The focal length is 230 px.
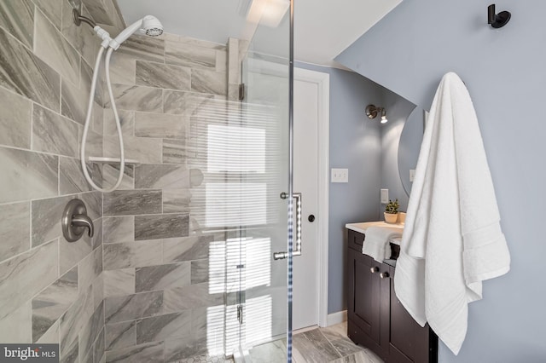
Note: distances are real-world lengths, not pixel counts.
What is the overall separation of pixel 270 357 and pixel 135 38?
1.99 m

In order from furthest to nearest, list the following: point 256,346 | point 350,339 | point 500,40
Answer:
point 350,339 → point 256,346 → point 500,40

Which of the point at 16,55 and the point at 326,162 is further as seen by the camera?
the point at 326,162

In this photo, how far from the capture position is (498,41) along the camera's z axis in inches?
34.0

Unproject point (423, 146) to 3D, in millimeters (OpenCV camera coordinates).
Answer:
(676, -159, 1035)

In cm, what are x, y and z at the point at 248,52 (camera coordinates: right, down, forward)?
(-16, -83, 149)

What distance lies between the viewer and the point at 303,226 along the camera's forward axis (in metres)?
1.93

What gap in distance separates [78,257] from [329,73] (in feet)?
6.89

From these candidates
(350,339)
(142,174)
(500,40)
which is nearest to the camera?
(500,40)

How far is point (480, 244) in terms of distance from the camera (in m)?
0.83

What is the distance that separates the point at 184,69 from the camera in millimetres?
1578

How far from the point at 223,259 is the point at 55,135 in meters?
1.17

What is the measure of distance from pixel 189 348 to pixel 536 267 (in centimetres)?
187

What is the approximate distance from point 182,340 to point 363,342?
1.26 metres

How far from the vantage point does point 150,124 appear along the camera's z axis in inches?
59.3

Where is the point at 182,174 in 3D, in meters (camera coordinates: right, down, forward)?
(-0.61, -0.05, 1.57)

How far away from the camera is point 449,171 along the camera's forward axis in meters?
0.92

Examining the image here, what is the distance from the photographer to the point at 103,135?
4.70 ft

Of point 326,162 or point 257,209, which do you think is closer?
point 257,209

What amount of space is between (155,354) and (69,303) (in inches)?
31.7

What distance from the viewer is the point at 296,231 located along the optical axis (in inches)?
42.0

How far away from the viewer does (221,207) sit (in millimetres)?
1644

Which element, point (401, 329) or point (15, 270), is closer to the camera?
point (15, 270)
